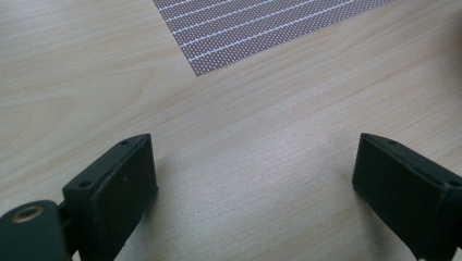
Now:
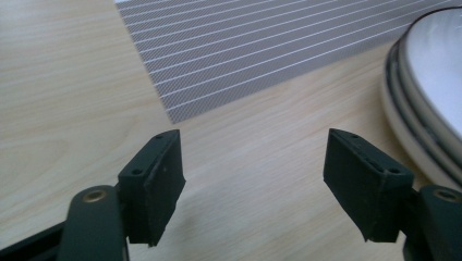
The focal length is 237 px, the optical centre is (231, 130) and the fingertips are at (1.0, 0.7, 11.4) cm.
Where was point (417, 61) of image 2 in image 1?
out of view
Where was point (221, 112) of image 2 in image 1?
[256, 61]
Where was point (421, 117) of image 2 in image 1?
out of view
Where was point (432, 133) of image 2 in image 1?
out of view
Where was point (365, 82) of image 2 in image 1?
[439, 20]
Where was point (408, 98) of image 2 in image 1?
out of view
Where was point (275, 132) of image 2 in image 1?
[326, 82]
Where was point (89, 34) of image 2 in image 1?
out of view
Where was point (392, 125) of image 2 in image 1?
out of view
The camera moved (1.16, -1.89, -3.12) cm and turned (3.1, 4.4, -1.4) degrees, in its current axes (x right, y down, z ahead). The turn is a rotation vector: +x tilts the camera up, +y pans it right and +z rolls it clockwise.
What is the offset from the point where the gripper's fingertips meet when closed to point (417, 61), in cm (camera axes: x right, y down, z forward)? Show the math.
Match in image 1: out of view, so can't triangulate
Depth by eye ≈ 14.2 cm
Right of the camera ≈ 11.3 cm
Down from the camera ≈ -4.2 cm
Offset = (right, down, depth) - fingertips = (11.3, -4.2, 14.2) - (1.0, 0.7, 11.4) = (10.3, -4.9, 2.8) cm
Would closing now pinch that exact spot? no
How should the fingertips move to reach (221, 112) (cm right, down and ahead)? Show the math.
Match in image 1: (256, 61)
Lens distortion: small
Without the rotation = (256, 61) rotated by (-3.1, -4.4, 1.4) degrees = (239, 75)
Disparity in y = 75 - 112 = -37 px
Pixels from centre = 75 - 130 = -55 px
Depth = (focal length · move down - pixels from centre · move ahead) / disparity = (237 · (-1.89) - (-55) · (-3.12)) / (-37) = (-447.93 - 171.6) / (-37) = -619.53 / (-37) = 16.7 cm
Right of the camera = (x - centre x) · depth / focal length = (221 - 231) · 16.7 / 237 = -0.7 cm
Down from the camera = (y - centre y) · depth / focal length = (112 - 130) · 16.7 / 237 = -1.3 cm
Offset = (right, down, depth) - fingertips = (-0.7, -1.3, 16.7) - (1.0, 0.7, 11.4) = (-1.7, -2.0, 5.3) cm
Would closing now pinch that exact spot? no
